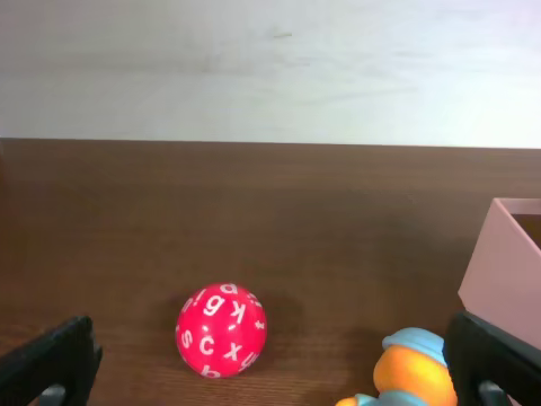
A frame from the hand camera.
Measured from the camera, the point at column 124, row 229 is 42.2 centimetres away.
Given the point at column 219, row 115 and the point at column 30, row 373, the farther one from the lens is the point at column 219, row 115.
The point at column 284, row 54 appears at a camera distance of 55.7 centimetres.
Seen from the camera, the point at column 382, row 109 lies at a depth of 58.4 centimetres.
The image puts the point at column 200, row 267 at a depth of 36.4 centimetres.
Between the point at column 219, row 115 and the point at column 200, row 267, the distance is 32.6 centimetres.
Looking through the camera, the point at column 71, row 343 is about 8.4 centimetres away.
The real-world distance between the point at column 284, row 54 and the point at column 30, row 373 is approximately 55.5 centimetres.
